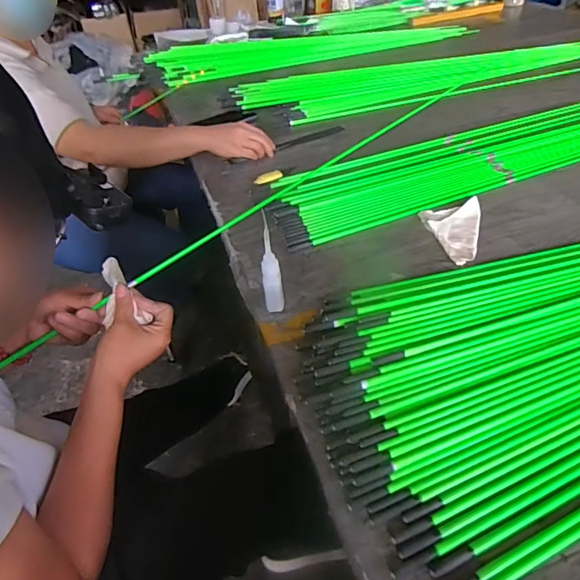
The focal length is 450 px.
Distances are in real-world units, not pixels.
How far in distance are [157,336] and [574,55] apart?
1315mm

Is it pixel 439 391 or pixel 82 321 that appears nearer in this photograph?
pixel 439 391

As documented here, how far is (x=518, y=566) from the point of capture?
34.7 centimetres

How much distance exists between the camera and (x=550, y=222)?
0.684 m

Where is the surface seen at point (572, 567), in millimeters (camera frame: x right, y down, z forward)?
(226, 223, 350)

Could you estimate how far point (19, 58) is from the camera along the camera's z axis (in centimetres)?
92.4

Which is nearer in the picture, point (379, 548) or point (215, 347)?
point (379, 548)

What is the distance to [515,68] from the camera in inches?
46.13

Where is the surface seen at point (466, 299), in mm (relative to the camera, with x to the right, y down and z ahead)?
(217, 12, 549)

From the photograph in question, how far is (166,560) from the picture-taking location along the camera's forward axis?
0.570 meters

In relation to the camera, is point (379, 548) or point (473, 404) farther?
point (473, 404)

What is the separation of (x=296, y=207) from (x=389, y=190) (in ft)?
0.552

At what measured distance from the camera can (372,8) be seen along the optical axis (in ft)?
5.616

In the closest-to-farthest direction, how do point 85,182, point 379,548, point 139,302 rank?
point 379,548 → point 85,182 → point 139,302

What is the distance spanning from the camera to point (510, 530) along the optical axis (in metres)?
0.367

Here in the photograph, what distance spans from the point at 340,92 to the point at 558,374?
885mm

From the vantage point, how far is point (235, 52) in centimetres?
147.8

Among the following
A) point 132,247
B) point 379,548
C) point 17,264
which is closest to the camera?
point 379,548

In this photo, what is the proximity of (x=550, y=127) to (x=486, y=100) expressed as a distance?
0.218 m

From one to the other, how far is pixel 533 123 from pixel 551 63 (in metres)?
0.370

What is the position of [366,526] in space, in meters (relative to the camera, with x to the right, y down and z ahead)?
(0.066, 0.204, 0.378)

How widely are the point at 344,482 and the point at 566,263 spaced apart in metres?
0.433

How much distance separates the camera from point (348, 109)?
1.067m
